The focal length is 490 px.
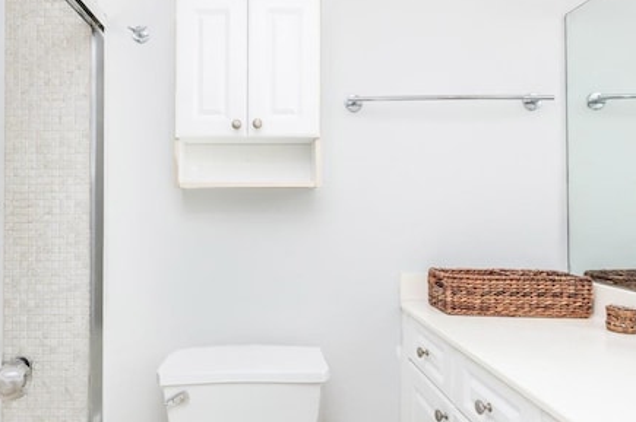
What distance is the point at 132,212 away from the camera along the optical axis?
1784mm

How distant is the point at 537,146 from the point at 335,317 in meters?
1.00

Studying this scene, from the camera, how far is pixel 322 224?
1850 millimetres

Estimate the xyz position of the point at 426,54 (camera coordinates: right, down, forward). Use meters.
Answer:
(0.40, -0.59, 1.90)

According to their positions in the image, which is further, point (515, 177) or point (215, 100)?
point (515, 177)

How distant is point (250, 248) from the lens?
1822 millimetres

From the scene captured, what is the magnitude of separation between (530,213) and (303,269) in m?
0.88

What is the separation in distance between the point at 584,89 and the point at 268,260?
1284 millimetres

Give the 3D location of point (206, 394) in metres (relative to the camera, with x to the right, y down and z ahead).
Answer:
(-0.34, 0.57, 1.49)

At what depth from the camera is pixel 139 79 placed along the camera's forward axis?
5.88ft

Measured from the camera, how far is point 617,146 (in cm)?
167

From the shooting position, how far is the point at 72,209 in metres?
1.65

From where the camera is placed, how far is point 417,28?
6.20 ft

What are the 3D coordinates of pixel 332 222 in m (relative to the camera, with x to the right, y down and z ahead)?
(0.05, 0.04, 1.85)

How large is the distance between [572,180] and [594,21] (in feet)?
1.83

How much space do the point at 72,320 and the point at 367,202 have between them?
1.14m

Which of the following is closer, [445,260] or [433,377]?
[433,377]

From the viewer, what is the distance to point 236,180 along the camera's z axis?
5.82 ft

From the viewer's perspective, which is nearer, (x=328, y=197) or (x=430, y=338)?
(x=430, y=338)

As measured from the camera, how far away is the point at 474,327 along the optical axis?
149 centimetres

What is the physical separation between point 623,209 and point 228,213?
1311 mm
